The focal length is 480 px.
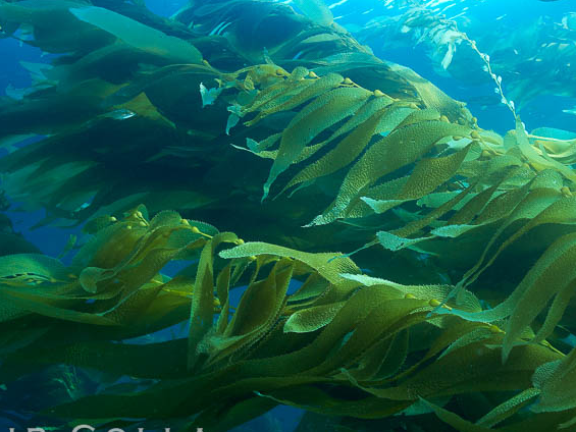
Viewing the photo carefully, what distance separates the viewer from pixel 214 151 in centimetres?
181

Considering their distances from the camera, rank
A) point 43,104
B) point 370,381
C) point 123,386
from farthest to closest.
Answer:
1. point 43,104
2. point 123,386
3. point 370,381

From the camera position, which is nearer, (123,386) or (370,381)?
(370,381)

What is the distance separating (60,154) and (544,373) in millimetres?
1826

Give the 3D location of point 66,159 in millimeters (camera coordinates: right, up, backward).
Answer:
(-796, 209, -1940)

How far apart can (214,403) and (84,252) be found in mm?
452

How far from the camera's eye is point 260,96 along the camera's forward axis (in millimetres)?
1413

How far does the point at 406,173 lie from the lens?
5.37 ft

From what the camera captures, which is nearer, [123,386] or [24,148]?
[123,386]

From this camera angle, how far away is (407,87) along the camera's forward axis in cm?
188

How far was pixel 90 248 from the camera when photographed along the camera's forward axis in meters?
1.07

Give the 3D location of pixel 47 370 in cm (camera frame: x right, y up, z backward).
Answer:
(-188, -124, -422)

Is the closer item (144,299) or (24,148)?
(144,299)

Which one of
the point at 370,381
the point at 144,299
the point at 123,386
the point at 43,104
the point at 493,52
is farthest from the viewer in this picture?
the point at 493,52

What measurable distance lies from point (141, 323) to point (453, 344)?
0.61 m

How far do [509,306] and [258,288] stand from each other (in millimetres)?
421

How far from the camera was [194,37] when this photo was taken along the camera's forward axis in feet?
8.18

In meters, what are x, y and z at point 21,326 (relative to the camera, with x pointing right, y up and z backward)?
(-0.49, -0.21, -1.01)

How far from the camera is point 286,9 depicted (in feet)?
9.12

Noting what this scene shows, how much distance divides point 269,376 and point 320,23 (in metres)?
2.26

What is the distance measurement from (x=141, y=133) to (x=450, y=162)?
1.31m

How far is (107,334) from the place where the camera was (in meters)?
0.99

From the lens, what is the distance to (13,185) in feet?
7.10
